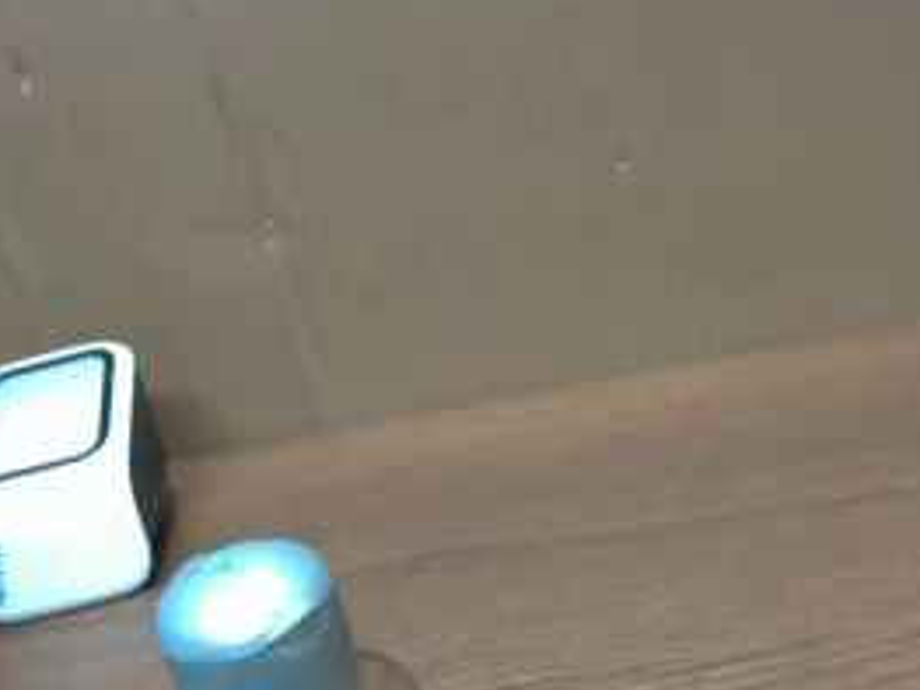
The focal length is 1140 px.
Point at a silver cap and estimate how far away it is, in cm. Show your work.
Location: (253, 628)
Edge pixels: (176, 676), (345, 619)
Size in the image = √((345 − 176)² + (676 − 619)²) = 178 px
Actual size ≈ 2.9 cm
Distance from the camera = focal length × actual size ÷ size in the image = 1140 × 2.9 ÷ 178 = 18.6 cm
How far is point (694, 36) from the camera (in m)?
0.555
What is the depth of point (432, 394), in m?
0.649
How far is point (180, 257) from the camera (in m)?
0.624
